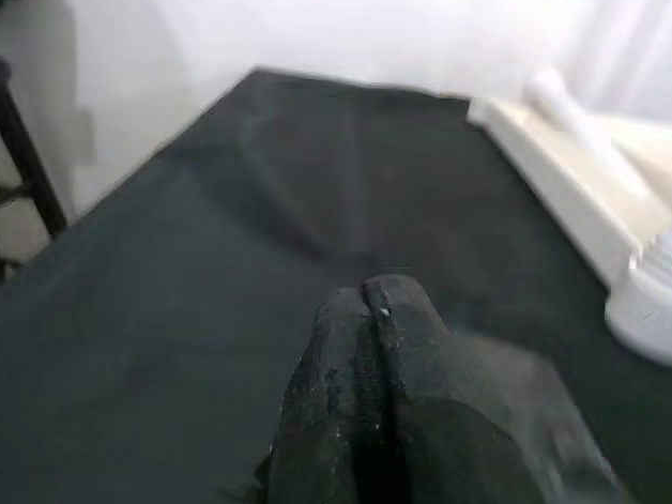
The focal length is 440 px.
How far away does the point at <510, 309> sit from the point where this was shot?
That's 273 mm.
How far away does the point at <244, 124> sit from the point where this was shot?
That's 490 mm.
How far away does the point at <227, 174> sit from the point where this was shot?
That's 369 mm.
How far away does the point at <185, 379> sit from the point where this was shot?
That's 195 mm.
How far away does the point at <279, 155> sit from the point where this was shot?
That's 428 mm.
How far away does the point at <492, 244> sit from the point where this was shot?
That's 340 mm.
